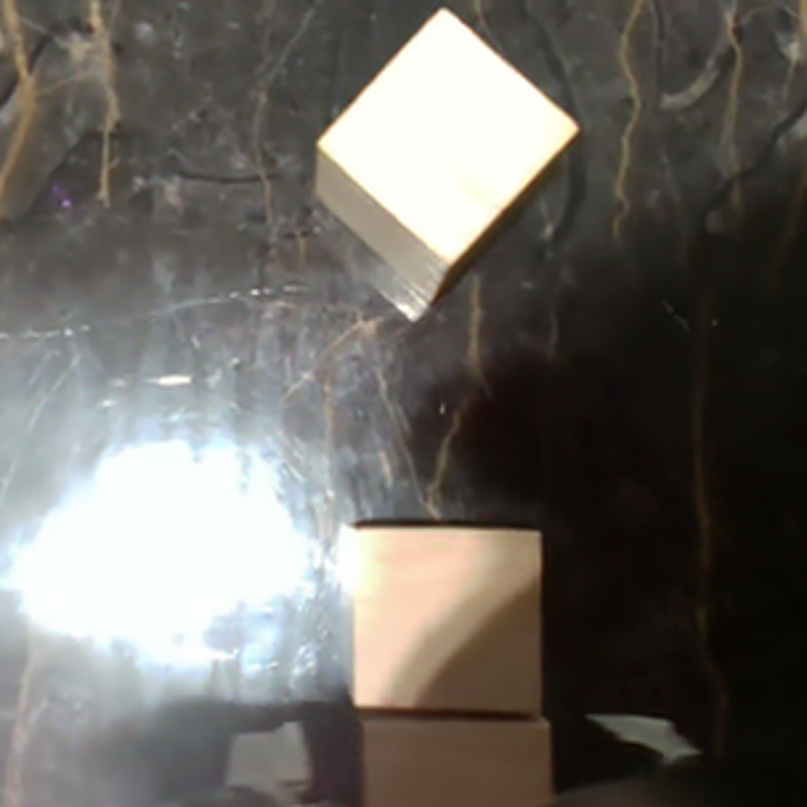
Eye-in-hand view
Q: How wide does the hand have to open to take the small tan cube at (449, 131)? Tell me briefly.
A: Roughly 3.7 cm.
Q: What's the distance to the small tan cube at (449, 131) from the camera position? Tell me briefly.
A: Roughly 19.3 cm from the viewpoint.
